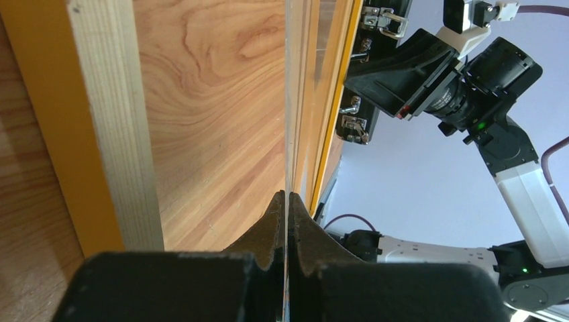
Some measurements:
Query: Camera-to-surface at (432, 259) range?
Result: ~521 mm.
Query: i need the depth for the surface at (420, 231)
Result: ~871 mm.
Query: Compare the depth of the surface at (158, 128) and the surface at (339, 145). Which is farther?
Result: The surface at (339, 145).
